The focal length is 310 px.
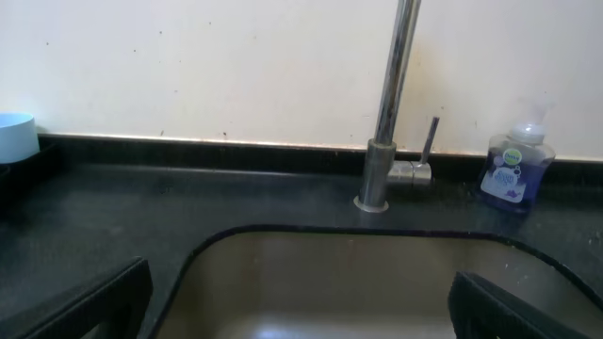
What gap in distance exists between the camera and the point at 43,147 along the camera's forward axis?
0.489m

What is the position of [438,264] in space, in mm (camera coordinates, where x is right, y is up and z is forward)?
(191, -126, 422)

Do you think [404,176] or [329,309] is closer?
[404,176]

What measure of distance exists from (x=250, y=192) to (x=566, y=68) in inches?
20.58

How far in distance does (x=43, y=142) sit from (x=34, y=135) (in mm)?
42

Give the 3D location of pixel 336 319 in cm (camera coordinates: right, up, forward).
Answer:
(5.5, -22.0, 45.9)

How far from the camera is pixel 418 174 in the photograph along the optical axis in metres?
0.415

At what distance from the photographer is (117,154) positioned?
1.666 ft

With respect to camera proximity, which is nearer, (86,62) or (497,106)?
(86,62)

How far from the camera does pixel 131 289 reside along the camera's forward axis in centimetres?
8.6

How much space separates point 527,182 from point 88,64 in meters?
0.658

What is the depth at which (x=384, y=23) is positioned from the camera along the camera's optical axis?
0.437 m

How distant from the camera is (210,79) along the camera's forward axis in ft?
1.543

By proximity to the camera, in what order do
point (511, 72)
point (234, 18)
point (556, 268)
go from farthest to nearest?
point (511, 72) > point (234, 18) > point (556, 268)

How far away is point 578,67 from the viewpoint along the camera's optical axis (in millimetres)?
472

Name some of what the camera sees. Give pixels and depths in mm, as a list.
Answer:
- soap bottle (513, 169): 430 mm
- pale wall (188, 56): 455 mm
- tap (396, 94): 366 mm

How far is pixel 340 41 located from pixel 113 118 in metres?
0.377

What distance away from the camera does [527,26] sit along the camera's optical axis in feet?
1.460
